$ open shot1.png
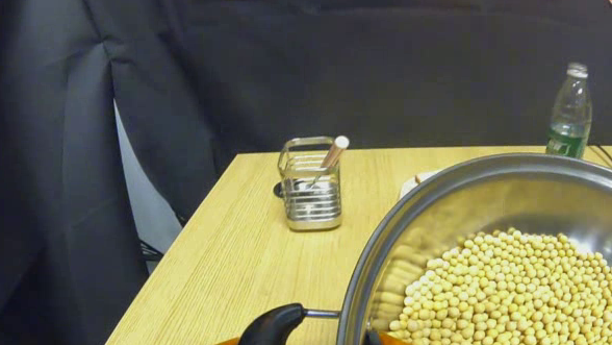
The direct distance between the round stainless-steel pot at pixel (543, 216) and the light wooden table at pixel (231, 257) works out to 0.28 m.
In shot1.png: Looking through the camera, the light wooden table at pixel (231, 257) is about 0.31 m away.
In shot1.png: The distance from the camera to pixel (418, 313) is 0.17 m.
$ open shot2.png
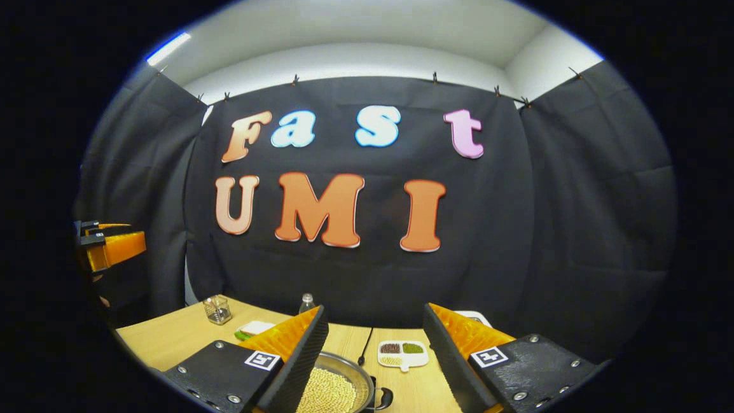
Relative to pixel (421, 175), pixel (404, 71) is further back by 0.18 m.
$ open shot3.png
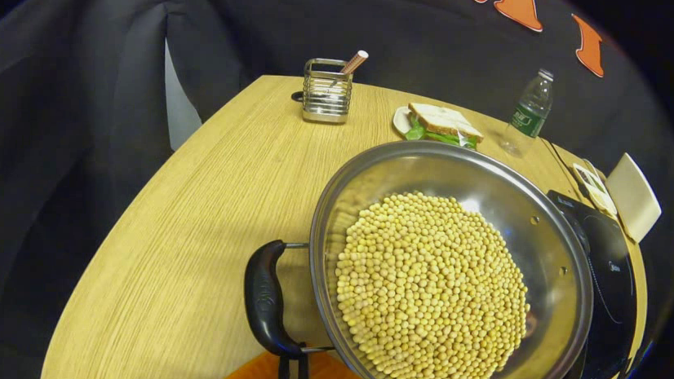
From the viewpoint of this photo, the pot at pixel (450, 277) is 0.20 m away.
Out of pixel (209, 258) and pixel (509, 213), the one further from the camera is pixel (509, 213).
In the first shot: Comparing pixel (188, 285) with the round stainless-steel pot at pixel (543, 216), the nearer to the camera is the round stainless-steel pot at pixel (543, 216).
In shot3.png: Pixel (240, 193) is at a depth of 0.26 m.
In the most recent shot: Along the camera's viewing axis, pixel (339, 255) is 0.20 m out.
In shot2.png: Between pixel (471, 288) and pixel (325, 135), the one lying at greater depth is pixel (325, 135).
